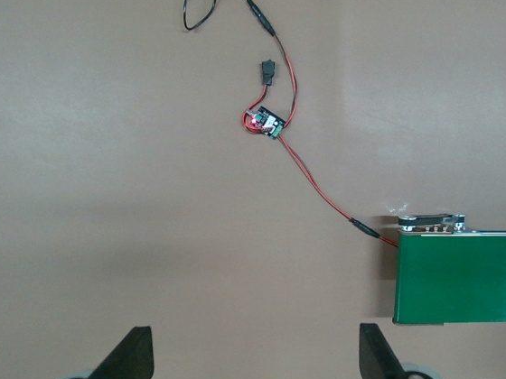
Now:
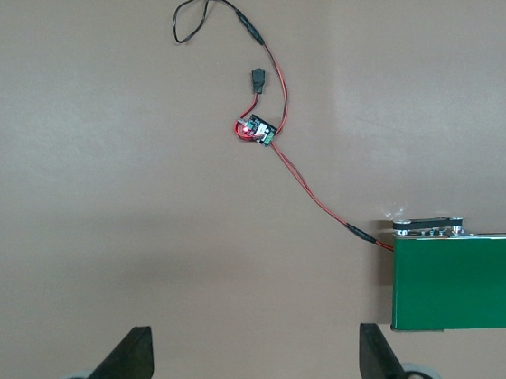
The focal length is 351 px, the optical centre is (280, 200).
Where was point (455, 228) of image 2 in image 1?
[457, 225]
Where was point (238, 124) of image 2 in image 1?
[247, 115]
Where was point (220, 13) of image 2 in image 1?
[230, 0]
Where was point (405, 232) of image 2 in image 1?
[410, 228]
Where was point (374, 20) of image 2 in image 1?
[385, 15]
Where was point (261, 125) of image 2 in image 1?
[270, 118]
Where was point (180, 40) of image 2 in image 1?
[189, 27]
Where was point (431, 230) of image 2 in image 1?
[434, 226]
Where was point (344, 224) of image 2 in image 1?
[349, 218]
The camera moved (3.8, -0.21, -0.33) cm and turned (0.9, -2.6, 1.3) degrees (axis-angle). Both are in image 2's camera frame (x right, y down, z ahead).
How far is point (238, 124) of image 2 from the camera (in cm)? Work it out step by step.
In image 1: (247, 115)
Lens distortion: small
Without the rotation = (247, 115) rotated by (-0.9, 2.6, -1.3) degrees = (261, 122)
Parallax in x = 261 - 238 = 23 px
Pixels from centre = 261 - 280 = -19 px
Depth = (focal length * move right - pixels from centre * move ahead) / parallax = (351 * 3.8 - (-19) * (-0.33)) / 23 = (1333.8 - 6.27) / 23 = 1327.53 / 23 = 57.7 cm
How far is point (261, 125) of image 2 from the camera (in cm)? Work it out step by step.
In image 1: (270, 118)
Lens distortion: small
Without the rotation = (270, 118) rotated by (-0.9, 2.6, -1.3) degrees = (284, 124)
Parallax in x = 284 - 261 = 23 px
Pixels from centre = 284 - 280 = 4 px
Depth = (focal length * move right - pixels from centre * move ahead) / parallax = (351 * 3.8 - 4 * (-0.33)) / 23 = (1333.8 - (-1.32)) / 23 = 1335.12 / 23 = 58.0 cm
